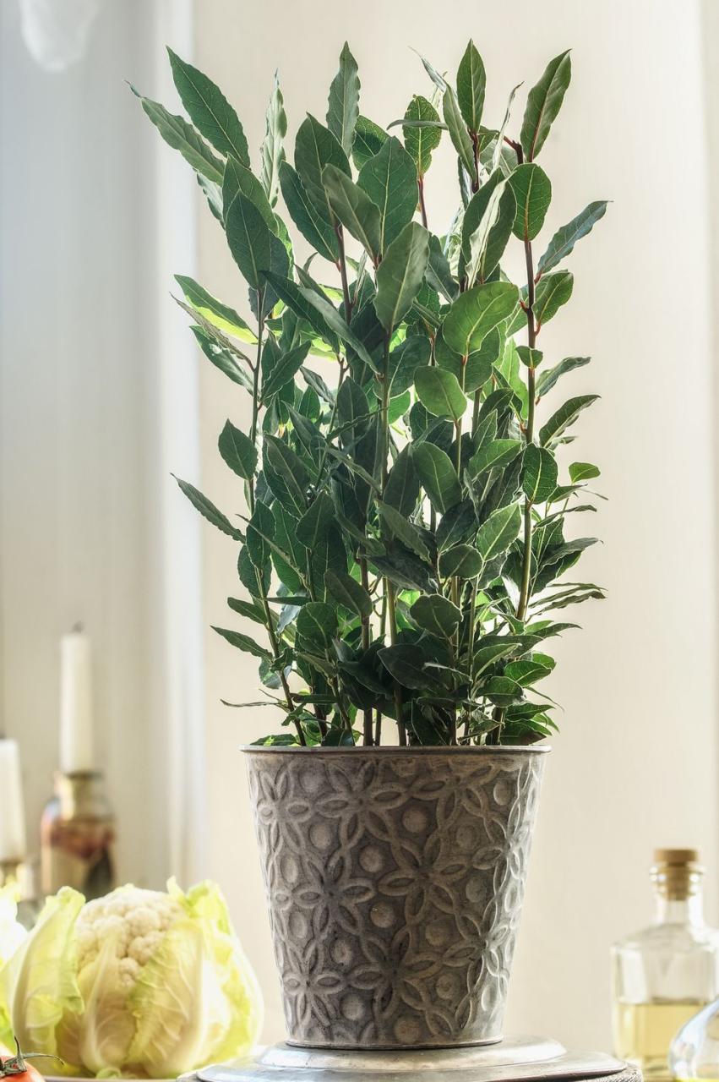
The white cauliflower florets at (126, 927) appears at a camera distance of 122.3 cm.
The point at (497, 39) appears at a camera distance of 161.4 cm.
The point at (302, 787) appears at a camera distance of 90.1 cm.
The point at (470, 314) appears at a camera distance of 88.6 cm.
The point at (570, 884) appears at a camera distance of 158.4 cm.
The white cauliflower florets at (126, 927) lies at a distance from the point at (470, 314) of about 52.7 cm.
